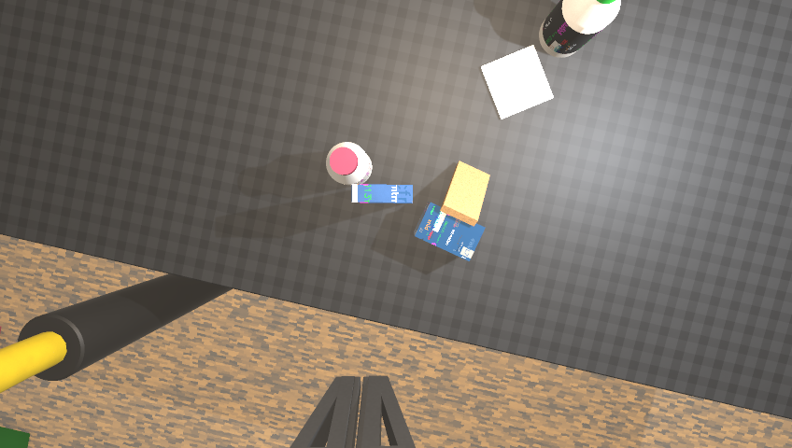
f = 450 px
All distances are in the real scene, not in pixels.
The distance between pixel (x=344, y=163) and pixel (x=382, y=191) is 65 mm.
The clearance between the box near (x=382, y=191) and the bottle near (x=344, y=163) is 5 mm.
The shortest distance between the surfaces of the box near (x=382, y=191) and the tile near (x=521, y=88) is 146 mm.
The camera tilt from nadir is 3 deg.
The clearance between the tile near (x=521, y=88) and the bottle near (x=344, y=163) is 176 mm.
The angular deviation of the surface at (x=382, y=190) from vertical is 90 deg.
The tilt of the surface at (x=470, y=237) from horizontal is 0 deg.
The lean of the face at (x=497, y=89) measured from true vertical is 90 deg.
